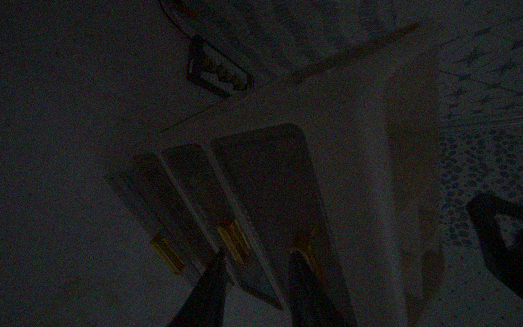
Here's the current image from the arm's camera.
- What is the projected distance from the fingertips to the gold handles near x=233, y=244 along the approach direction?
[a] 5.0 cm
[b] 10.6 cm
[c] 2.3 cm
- [a]
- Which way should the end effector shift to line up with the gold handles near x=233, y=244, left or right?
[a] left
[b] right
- [a]
